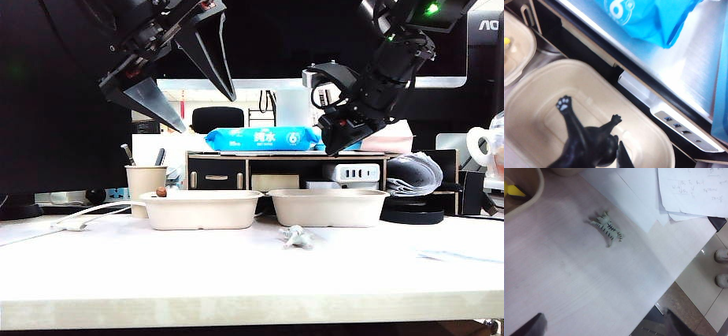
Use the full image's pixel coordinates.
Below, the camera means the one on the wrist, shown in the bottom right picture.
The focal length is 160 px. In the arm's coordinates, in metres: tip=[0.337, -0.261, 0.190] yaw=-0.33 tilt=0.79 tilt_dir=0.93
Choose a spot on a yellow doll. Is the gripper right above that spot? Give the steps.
Yellow doll: pixel (512, 191)
Where the gripper would land: (581, 300)
Offset right in the image ~ -0.106 m
Offset up in the image ~ 0.144 m
Image right, in the arm's axes = (cos(yaw), sin(yaw)) = (cos(-0.33), sin(-0.33)) = (0.946, -0.324)
Image up, in the arm's axes = (-sin(yaw), cos(yaw)) = (0.324, 0.946)
Move = offset right * image right + offset up * image up = -0.106 * (0.946, -0.324) + 0.144 * (0.324, 0.946) = (-0.054, 0.171) m
New position = tip + move = (0.337, -0.261) + (-0.054, 0.171) = (0.283, -0.090) m
Distance to move = sqrt((-0.054)**2 + 0.171**2) = 0.179 m
Lined up (within 0.02 m)? 0.179 >= 0.02, so no
